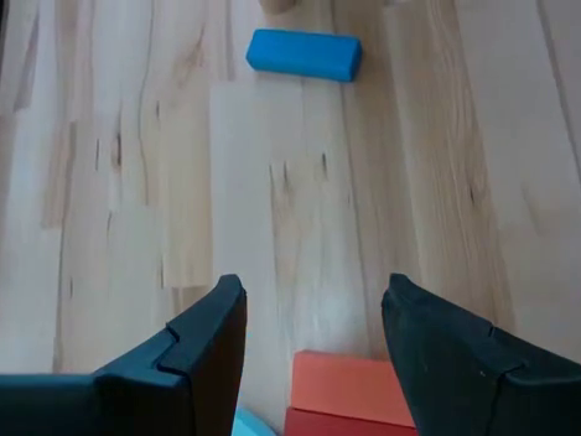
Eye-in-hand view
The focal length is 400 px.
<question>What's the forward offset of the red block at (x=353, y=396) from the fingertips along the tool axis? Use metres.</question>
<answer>0.070</answer>
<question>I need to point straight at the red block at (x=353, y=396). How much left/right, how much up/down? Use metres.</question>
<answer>right by 0.030, then down by 0.100</answer>
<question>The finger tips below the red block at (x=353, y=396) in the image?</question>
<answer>no</answer>
